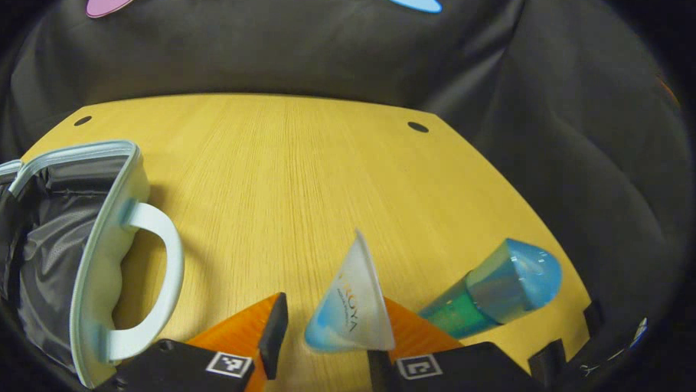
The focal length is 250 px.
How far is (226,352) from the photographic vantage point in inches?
2.77

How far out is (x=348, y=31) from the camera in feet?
1.44

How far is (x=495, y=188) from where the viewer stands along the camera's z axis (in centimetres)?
40.5

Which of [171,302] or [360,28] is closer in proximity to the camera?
[171,302]

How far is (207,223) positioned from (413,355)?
0.22m

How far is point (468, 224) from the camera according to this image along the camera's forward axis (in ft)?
1.01

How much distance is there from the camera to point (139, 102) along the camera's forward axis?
0.40 metres

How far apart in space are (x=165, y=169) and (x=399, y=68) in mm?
564

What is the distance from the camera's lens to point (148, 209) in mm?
156

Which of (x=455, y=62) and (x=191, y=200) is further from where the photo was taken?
(x=455, y=62)

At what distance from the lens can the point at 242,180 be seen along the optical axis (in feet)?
0.91

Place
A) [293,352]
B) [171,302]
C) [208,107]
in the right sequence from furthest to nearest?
[208,107]
[293,352]
[171,302]

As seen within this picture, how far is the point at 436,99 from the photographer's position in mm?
627

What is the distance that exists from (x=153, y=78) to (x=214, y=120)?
28.6 centimetres

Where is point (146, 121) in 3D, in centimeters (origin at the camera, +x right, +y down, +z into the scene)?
(-39.4, -17.0, 34.1)

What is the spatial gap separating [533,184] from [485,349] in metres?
0.76

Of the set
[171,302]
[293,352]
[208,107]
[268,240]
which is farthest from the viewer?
[208,107]

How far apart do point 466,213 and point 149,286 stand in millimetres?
390

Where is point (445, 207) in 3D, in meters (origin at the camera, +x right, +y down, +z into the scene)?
(0.137, 0.018, 0.325)

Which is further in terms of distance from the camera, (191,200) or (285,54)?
(285,54)

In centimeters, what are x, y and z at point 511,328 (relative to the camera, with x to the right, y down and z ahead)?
(19.2, 16.9, 19.3)

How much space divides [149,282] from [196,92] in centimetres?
53.3

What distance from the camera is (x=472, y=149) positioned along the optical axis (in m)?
0.52
